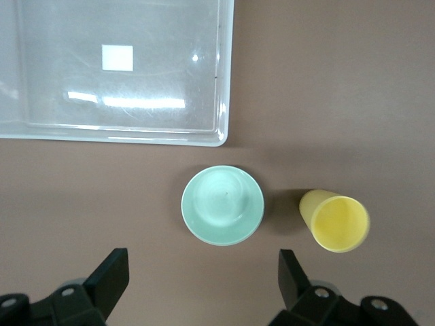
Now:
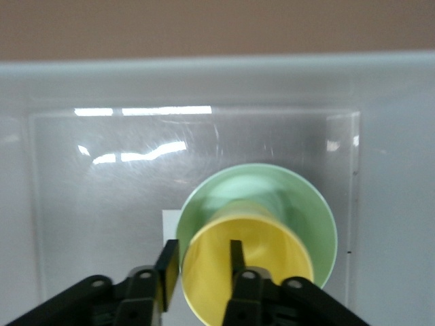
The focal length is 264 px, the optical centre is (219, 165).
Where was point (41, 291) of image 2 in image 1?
[24, 93]
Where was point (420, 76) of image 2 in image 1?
out of view
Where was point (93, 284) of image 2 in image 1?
on the gripper
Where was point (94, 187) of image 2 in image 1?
[59, 27]
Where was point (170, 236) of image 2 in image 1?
[106, 61]
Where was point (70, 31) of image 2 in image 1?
out of view
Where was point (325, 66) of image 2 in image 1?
out of view
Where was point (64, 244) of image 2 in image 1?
[39, 64]
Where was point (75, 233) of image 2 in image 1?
[46, 57]
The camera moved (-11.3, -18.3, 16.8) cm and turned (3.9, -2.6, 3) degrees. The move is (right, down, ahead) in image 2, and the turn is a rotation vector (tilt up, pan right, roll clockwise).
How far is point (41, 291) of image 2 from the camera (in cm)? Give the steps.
Same point in image 1: (24, 93)
Lens distortion: small
Corrected for the turn = (24, 93) rotated by (-3.9, 2.6, -3) degrees = (42, 123)
Shift in y = 123 - 291 = -168 px
Pixels from centre = 123 - 165 = -42 px
Depth = (focal length * move down - pixels from centre * move ahead) / shift = (264 * (-18.3) - (-42) * 16.8) / (-168) = (-4831.2 - (-705.6)) / (-168) = -4125.6 / (-168) = 24.6 cm
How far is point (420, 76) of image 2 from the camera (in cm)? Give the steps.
Same point in image 1: out of view, so can't triangulate
Depth ~ 15.7 cm
